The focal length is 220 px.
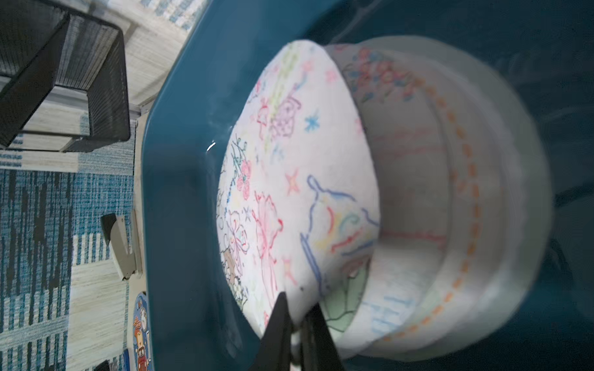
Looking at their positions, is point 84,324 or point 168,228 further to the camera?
point 84,324

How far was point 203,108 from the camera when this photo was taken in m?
0.21

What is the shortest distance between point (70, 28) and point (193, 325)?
33.1 cm

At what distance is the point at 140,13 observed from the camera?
24.5cm

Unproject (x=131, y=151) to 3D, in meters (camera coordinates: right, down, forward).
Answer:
(-0.466, -0.091, 0.615)

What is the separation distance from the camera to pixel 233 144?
0.16 meters

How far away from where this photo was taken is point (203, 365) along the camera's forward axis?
20.3cm

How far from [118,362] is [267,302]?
699mm

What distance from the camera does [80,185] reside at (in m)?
0.54

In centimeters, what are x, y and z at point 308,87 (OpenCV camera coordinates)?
(0.4, -3.7, 8.8)

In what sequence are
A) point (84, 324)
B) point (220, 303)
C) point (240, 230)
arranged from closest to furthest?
1. point (240, 230)
2. point (220, 303)
3. point (84, 324)

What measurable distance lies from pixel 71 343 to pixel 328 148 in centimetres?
83.0

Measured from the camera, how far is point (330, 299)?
7.9 centimetres

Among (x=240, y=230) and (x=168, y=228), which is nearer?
(x=240, y=230)

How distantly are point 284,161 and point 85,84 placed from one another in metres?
0.54

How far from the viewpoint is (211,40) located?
0.14 metres

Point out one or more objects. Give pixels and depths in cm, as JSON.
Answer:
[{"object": "teal storage box", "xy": [176, 156], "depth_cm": 23.5}, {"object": "top white doodle-printed coaster", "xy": [292, 191], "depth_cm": 8.8}]

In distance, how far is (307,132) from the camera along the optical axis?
85 mm
